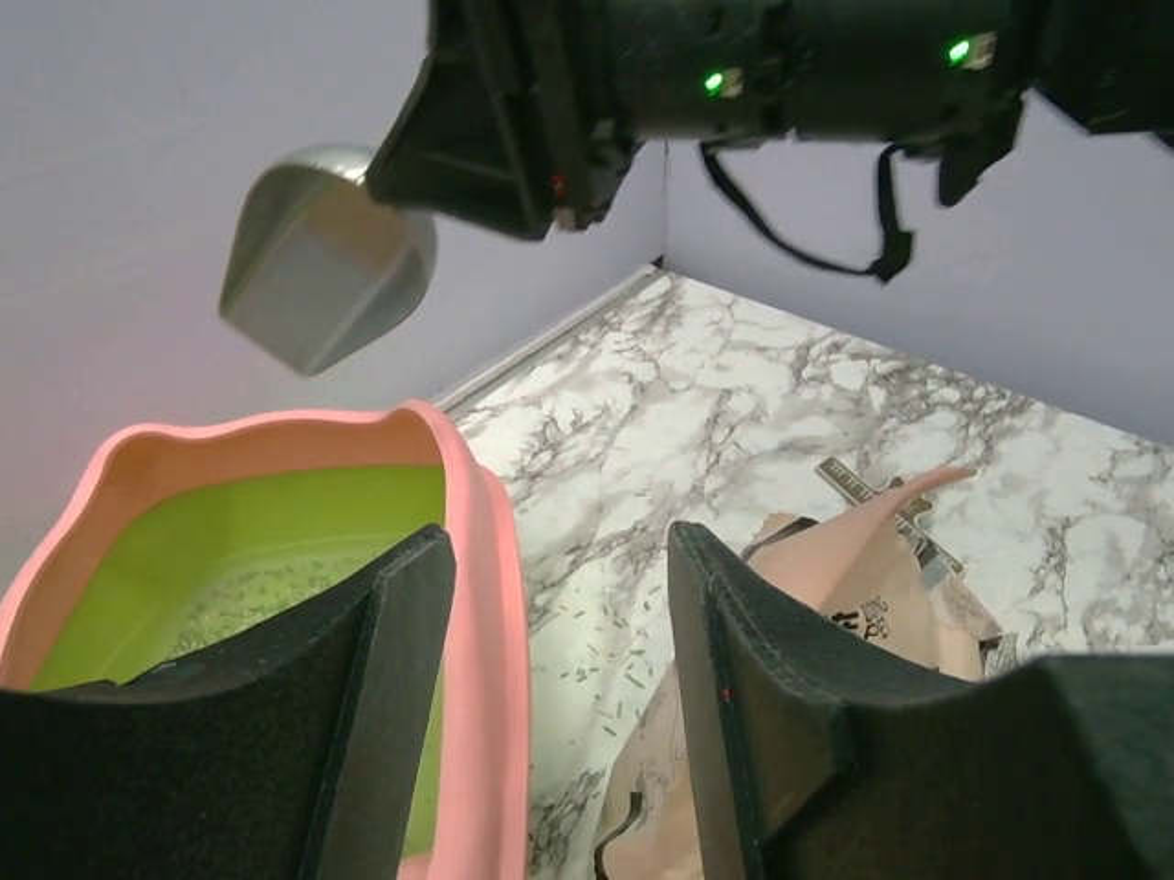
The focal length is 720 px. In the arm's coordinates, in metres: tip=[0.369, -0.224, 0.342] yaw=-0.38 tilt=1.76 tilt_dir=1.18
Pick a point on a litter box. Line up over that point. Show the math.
Litter box: at (481, 552)
Spot straight below the gripper: below the picture
Gap right in the picture ~ -0.062 m
Gap up in the picture ~ 0.180 m
Picture right, in the arm's axes = (cos(yaw), sin(yaw)) = (cos(-0.38), sin(-0.38)) = (0.929, -0.371)
Picture up, in the arm's axes = (-sin(yaw), cos(yaw)) = (0.371, 0.929)
Move = gap right * picture right + gap up * picture up = -0.062 * (0.929, -0.371) + 0.180 * (0.371, 0.929) = (0.009, 0.190) m
Target = tip + move = (0.369, -0.224) + (0.009, 0.190) = (0.378, -0.034) m
Distance to move = sqrt(0.009**2 + 0.190**2) = 0.190 m
Already lined up (within 0.02 m)? 0.190 >= 0.02, so no
